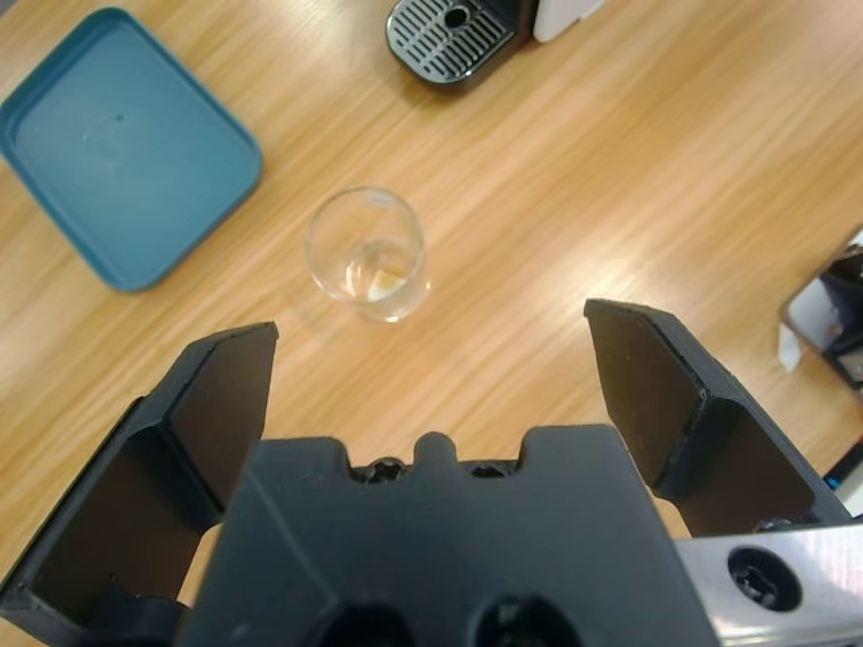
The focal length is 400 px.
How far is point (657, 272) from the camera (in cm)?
30.3
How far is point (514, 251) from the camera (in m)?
0.312
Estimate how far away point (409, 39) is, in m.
0.303
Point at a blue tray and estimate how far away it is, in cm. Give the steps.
Position in the image: (124, 148)
Edges: (51, 217), (194, 80)
Size in the image = sqrt((194 - 51)**2 + (217 - 80)**2) = 198 px
Physical size ~ 16.9 cm
Depth = focal length * physical size / size in the image = 400 * 16.9 / 198 = 34.1 cm
